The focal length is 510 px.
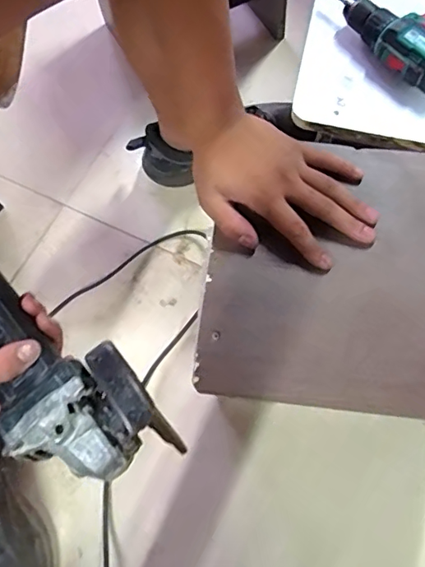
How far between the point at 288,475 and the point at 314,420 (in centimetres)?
7.2

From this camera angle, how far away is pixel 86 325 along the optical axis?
756mm

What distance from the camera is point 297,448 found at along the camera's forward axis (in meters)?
0.69

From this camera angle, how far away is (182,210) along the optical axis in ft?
2.65

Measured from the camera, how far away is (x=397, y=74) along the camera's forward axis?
0.57 metres

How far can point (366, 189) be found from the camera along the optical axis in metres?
0.46

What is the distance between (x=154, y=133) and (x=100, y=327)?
288mm

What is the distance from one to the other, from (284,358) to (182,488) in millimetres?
324

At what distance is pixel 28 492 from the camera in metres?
0.70

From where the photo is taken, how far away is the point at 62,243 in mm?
821

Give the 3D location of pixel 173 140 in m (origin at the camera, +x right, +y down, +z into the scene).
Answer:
(-0.058, -0.216, 0.748)

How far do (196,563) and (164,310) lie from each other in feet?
1.00

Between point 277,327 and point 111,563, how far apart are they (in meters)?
0.41

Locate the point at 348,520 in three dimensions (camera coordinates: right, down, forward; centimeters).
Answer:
(16.4, 27.7, 66.2)

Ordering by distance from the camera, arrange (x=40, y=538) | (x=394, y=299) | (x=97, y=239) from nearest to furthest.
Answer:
(x=394, y=299) < (x=40, y=538) < (x=97, y=239)

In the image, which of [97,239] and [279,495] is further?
[97,239]

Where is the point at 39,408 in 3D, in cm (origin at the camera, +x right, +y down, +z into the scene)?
(-12.4, 8.7, 40.0)

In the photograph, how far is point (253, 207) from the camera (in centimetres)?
43.8

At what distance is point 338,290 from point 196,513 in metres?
0.38

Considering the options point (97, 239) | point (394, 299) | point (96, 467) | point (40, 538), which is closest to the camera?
point (96, 467)

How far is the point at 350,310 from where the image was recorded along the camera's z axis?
444 millimetres

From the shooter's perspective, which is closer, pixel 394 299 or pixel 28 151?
pixel 394 299

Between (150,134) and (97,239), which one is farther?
(97,239)
